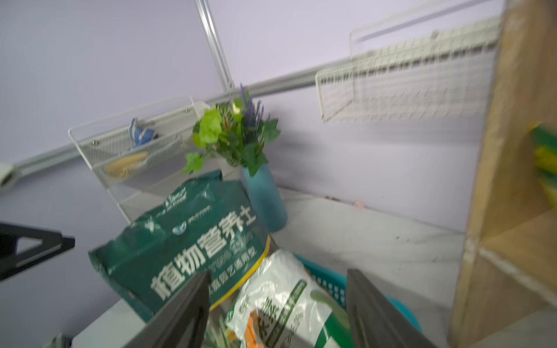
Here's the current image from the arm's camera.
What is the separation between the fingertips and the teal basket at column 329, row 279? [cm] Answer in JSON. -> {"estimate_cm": 28.8}
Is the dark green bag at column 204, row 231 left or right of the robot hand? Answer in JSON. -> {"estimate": "left"}
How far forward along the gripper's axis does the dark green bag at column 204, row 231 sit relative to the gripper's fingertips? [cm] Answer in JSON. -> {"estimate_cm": 16.1}
